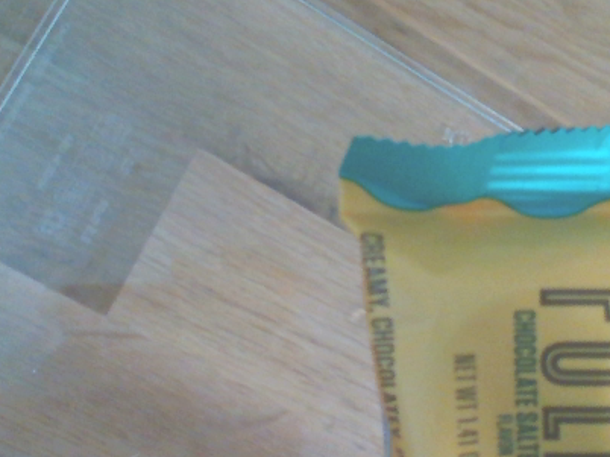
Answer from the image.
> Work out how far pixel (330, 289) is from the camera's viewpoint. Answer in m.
0.26 m
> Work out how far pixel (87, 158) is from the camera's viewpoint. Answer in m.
0.24 m
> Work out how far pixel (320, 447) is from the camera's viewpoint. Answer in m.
0.25 m
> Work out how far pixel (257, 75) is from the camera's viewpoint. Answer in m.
0.26 m
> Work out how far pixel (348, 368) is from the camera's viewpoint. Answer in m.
0.26 m
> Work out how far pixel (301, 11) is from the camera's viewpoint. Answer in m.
0.26 m
